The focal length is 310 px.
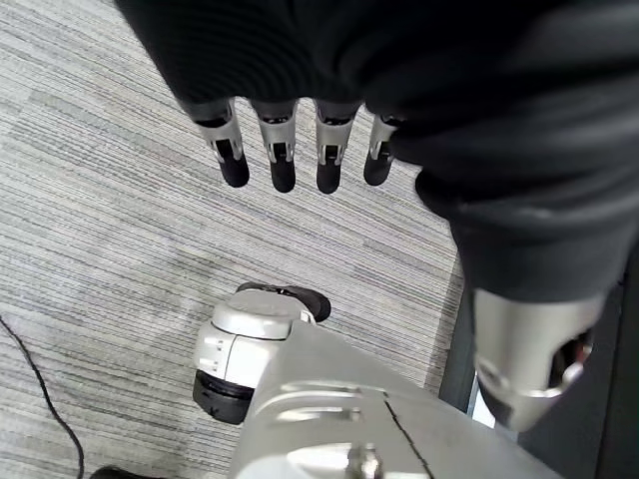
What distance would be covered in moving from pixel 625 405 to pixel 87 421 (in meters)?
0.998

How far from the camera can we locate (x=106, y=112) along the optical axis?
22.57 inches

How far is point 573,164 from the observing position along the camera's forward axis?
49 millimetres

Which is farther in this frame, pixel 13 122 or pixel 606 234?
pixel 13 122

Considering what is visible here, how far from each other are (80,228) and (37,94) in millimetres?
247

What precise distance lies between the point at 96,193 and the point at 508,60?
2.216 feet

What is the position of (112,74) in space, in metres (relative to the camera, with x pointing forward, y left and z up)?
(0.582, 0.396, 0.339)

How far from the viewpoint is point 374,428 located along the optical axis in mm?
84

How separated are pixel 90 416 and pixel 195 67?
2.144 ft

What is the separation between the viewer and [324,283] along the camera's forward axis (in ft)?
2.182

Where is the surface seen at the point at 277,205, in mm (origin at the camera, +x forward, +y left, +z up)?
(650, 102, 109)

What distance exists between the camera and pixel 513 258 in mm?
63

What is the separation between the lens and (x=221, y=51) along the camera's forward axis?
6.9 centimetres

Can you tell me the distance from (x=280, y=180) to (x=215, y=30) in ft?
0.437

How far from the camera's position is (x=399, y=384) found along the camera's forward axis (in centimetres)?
12.4

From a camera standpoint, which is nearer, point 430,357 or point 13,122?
point 13,122

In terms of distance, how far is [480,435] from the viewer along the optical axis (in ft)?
0.303

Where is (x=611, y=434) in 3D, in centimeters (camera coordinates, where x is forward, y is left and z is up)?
(62.6, -57.5, -35.8)

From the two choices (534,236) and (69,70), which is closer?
(534,236)

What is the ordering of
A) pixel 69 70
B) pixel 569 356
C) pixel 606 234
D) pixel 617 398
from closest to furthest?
pixel 606 234 < pixel 569 356 < pixel 69 70 < pixel 617 398

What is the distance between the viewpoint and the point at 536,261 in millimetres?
61

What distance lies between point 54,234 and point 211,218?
25.2 cm

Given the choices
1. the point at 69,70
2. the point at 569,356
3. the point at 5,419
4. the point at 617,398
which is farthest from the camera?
the point at 617,398
